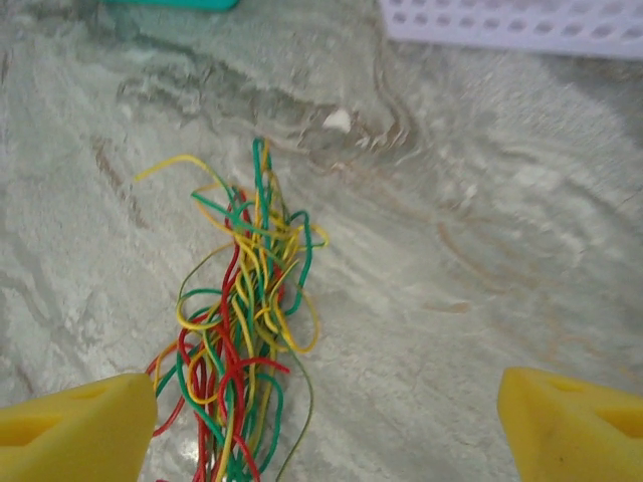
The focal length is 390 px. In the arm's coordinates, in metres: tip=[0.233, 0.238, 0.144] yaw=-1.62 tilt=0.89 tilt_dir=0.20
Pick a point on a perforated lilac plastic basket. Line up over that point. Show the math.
Perforated lilac plastic basket: at (570, 27)
Where the gripper would land: (398, 400)
Gap right in the picture ≈ 0.120 m
Gap up in the picture ≈ 0.193 m
Picture right, in the arm's axes = (cos(yaw), sin(yaw)) = (cos(-1.62), sin(-1.62)) = (-0.049, -0.999)
Picture up, in the arm's axes = (-sin(yaw), cos(yaw)) = (0.999, -0.049)
Move = gap right × picture right + gap up × picture up = 0.120 × (-0.049, -0.999) + 0.193 × (0.999, -0.049) = (0.187, -0.129) m
New position = tip + move = (0.233, 0.238) + (0.187, -0.129) = (0.420, 0.109) m
Distance to move = √(0.187² + (-0.129)²) = 0.227 m
Already lined up (within 0.02 m)? 0.227 ≥ 0.02, so no
